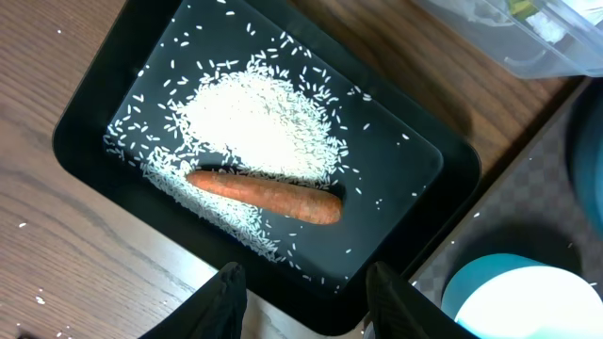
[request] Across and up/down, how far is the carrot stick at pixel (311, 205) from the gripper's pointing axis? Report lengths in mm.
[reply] Right by 6 mm; down by 58 mm.
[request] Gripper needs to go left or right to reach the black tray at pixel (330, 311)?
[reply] Right.
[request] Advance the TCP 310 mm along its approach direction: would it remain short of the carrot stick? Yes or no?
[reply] No.
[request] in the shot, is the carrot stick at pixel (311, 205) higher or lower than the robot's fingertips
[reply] Higher.
